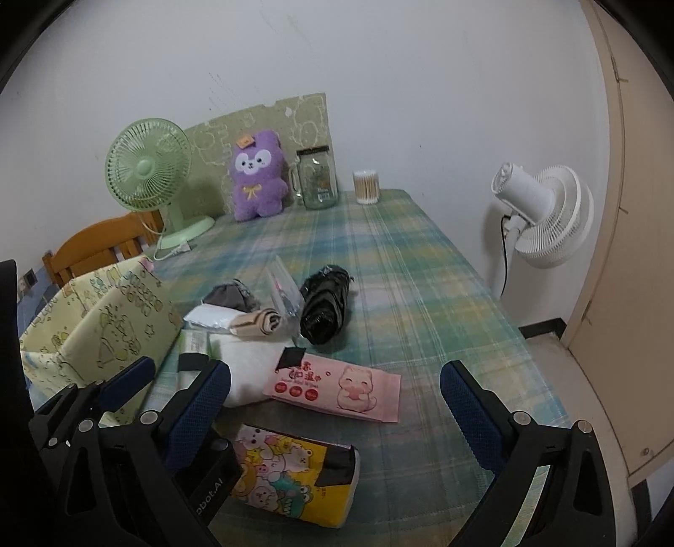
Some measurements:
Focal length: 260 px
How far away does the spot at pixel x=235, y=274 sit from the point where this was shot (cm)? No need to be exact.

About 36 cm

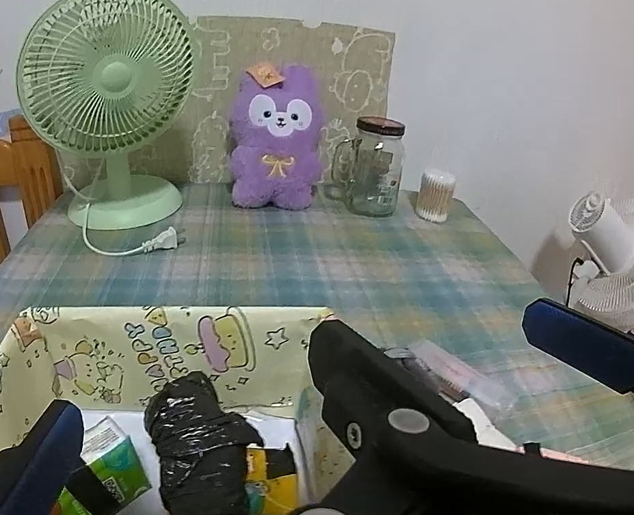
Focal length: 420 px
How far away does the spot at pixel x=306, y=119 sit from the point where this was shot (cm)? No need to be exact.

About 60 cm

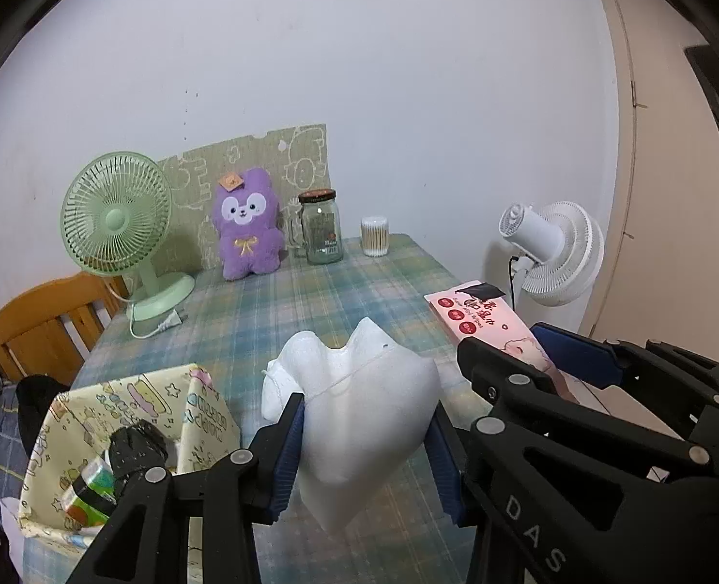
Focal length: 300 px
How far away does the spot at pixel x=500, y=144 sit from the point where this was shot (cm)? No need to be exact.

About 68 cm

